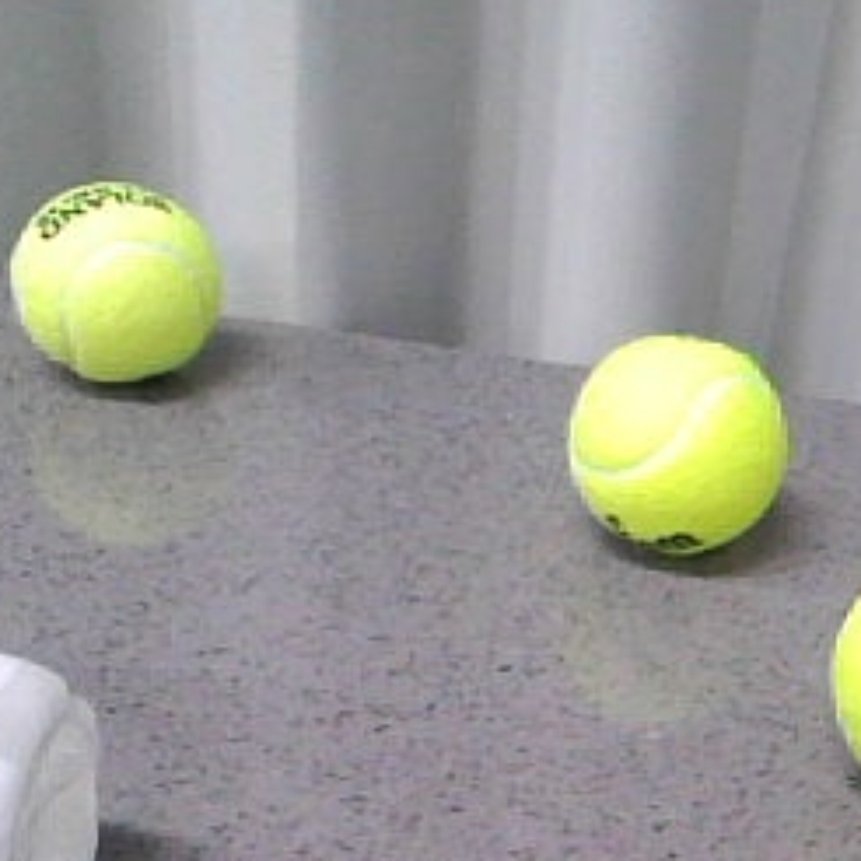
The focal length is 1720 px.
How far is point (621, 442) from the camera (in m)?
0.508
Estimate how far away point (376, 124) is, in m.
0.632
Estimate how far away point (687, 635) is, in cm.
50.1
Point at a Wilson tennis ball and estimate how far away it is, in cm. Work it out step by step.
Position in the image: (677, 435)
Edge pixels: (574, 409), (783, 479)
Span in pixels = √((783 − 574)² + (479 − 409)²) = 220 px
Physical span ≈ 6.7 cm
Distance = focal length × physical span / span in pixels = 1720 × 6.7 / 220 = 52.4 cm
